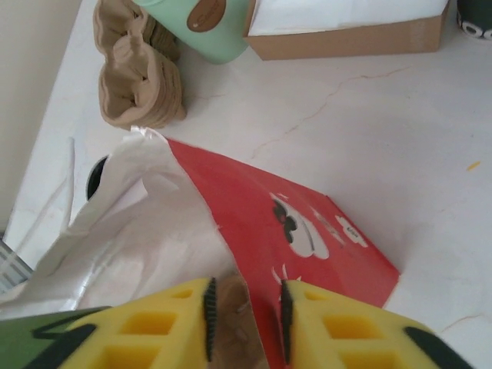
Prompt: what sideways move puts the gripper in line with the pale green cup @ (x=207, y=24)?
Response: 4.9 centimeters left

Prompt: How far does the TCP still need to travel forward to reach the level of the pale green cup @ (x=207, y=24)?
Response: 34.4 centimeters

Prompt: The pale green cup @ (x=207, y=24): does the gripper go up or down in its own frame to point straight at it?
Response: up

